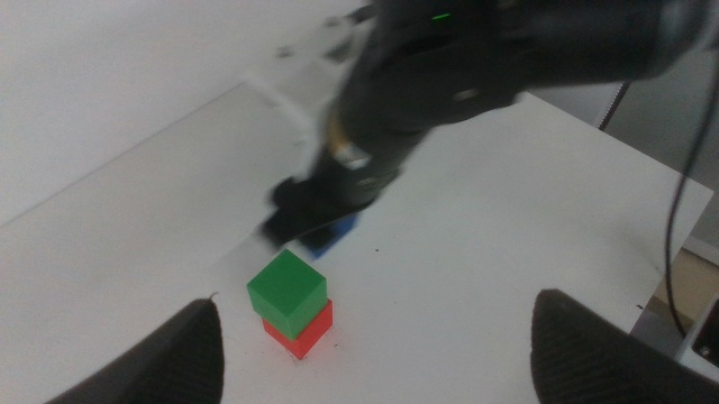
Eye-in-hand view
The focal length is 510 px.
So how far away from us is point <606, 210> in this picture?
=> 62.3 cm.
which is nearer, point <151, 89> or point <108, 299>
=> Point <108, 299>.
Verify: point <120, 295> has smaller depth from the camera than point <627, 373>. True or false?
=> False.
depth of point <516, 30>
=> 19.4 cm.
